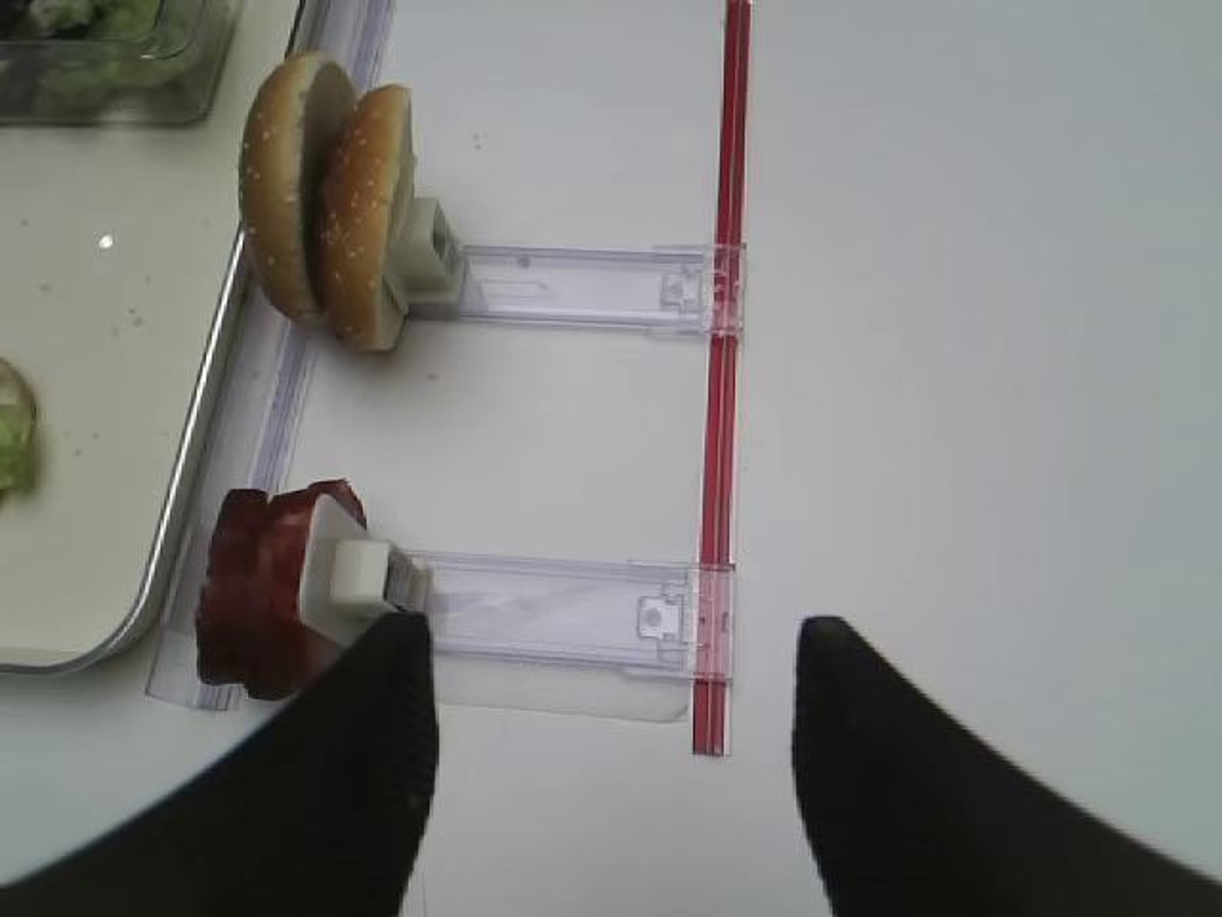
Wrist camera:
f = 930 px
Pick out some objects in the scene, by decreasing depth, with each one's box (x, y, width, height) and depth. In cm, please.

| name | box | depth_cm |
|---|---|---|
| white tray | [0, 0, 298, 674] | 38.1 |
| clear plastic container | [0, 0, 242, 124] | 37.6 |
| green lettuce | [40, 0, 187, 109] | 37.1 |
| green lettuce | [0, 359, 36, 134] | 33.7 |
| clear plastic dispenser rack | [147, 0, 596, 722] | 31.1 |
| red strip | [693, 0, 59, 755] | 30.2 |
| sesame burger bun | [317, 86, 97, 266] | 29.0 |
| sesame burger bun | [239, 52, 118, 275] | 28.7 |

